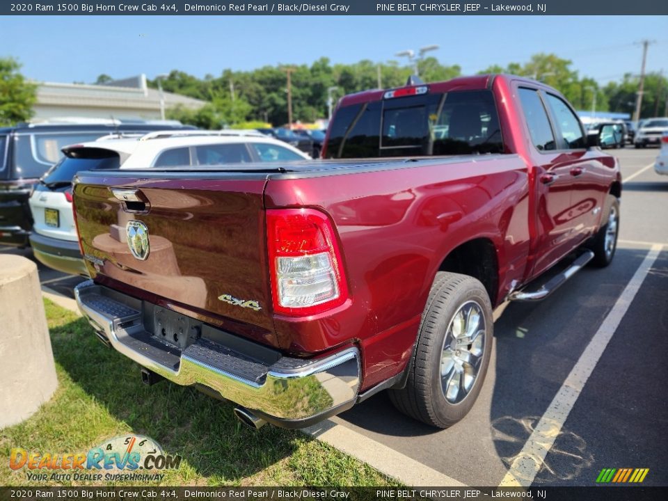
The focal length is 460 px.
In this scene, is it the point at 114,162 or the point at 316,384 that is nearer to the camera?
the point at 316,384

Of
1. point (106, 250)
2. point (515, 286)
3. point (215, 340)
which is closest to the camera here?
point (215, 340)

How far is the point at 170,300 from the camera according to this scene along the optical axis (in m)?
2.41

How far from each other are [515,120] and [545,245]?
1.00 metres

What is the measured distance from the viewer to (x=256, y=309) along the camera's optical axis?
1.93 metres

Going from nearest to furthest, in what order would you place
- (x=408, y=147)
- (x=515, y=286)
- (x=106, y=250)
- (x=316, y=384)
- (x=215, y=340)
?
(x=316, y=384) → (x=215, y=340) → (x=106, y=250) → (x=515, y=286) → (x=408, y=147)

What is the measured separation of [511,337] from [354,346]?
95.3 inches

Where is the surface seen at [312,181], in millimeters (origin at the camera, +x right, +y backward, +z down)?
(-87, -1835, -273)

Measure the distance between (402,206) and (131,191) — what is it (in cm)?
139

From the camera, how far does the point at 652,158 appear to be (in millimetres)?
22484

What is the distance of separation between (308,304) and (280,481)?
1093 mm

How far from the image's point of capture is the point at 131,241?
98.0 inches

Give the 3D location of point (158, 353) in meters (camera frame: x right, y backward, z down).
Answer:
(-0.91, -2.38, 0.53)

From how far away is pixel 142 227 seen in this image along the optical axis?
239 cm

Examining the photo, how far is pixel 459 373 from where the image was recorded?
109 inches

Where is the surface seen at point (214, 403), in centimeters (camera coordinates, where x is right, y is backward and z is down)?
(-78, -302, 100)

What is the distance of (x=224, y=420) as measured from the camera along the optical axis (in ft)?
9.23

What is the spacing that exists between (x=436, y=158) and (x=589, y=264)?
3843 mm

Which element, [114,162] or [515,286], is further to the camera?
[114,162]

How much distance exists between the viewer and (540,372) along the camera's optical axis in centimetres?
334

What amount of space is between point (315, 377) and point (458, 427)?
1.37 meters

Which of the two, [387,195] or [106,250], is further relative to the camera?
[106,250]

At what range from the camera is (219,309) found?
211 cm
